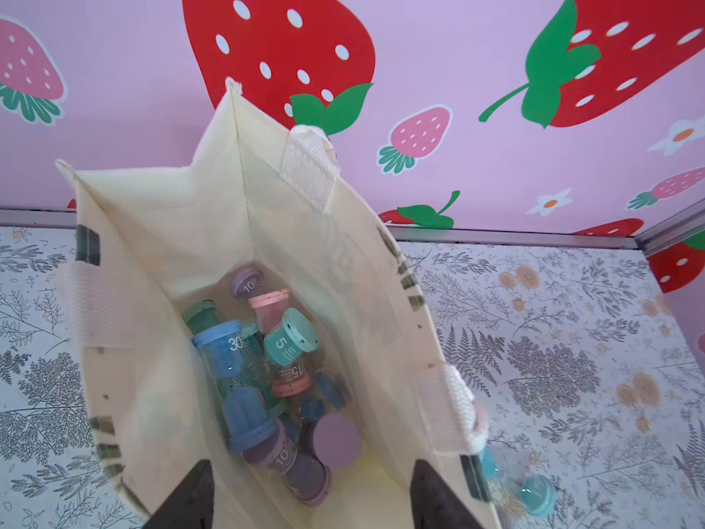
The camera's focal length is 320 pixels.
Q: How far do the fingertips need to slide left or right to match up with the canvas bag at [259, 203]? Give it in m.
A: Maybe 0.045 m to the left.
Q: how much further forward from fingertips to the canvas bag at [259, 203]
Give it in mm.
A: Around 192 mm to go.
